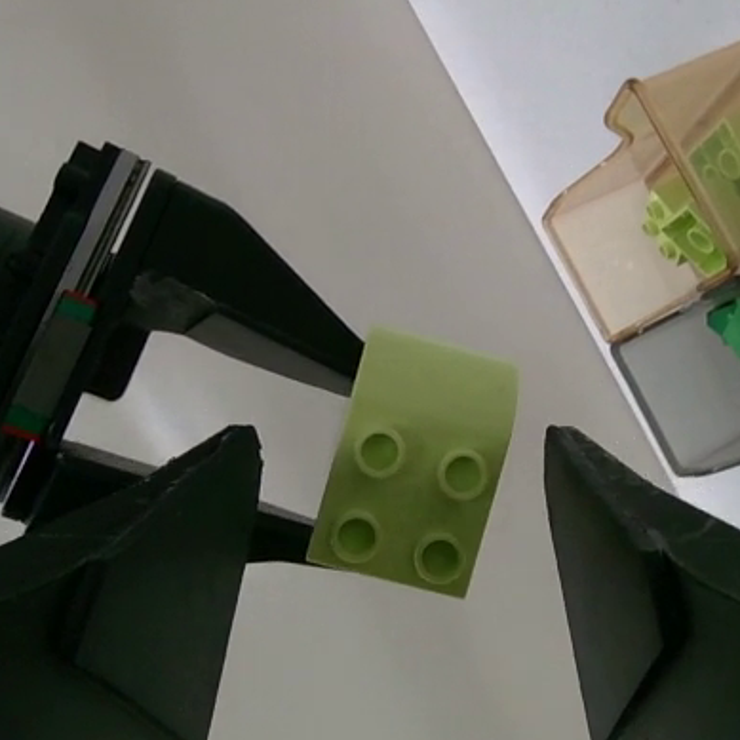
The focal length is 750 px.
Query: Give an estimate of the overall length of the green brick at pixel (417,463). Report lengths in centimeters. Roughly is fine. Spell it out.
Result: five centimetres
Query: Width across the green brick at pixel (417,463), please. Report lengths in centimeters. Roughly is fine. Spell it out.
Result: three centimetres
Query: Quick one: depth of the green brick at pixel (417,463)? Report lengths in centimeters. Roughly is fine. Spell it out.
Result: fourteen centimetres
